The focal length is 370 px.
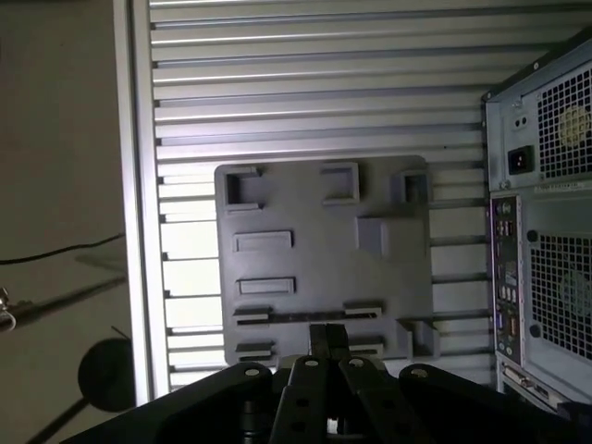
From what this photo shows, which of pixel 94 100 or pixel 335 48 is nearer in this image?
pixel 335 48

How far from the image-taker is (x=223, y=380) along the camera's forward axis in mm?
106

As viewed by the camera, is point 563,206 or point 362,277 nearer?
point 563,206

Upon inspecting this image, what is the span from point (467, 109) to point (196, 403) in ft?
1.267

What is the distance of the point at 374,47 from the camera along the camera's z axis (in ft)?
1.229

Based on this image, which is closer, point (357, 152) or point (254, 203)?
point (254, 203)

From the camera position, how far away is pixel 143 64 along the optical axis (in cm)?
37.5

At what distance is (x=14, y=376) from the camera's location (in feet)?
3.853

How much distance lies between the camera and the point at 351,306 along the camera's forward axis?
1.219 ft

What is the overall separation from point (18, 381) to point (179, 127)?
1.275m

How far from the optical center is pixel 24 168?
1.175 meters

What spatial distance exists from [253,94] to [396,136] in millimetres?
153

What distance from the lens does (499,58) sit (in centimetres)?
37.6

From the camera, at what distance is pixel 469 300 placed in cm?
38.3

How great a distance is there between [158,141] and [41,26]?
117.6 cm

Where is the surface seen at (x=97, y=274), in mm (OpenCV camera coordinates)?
(-645, 157, 1176)

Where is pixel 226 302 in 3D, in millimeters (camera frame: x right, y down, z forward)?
(-71, 78, 370)
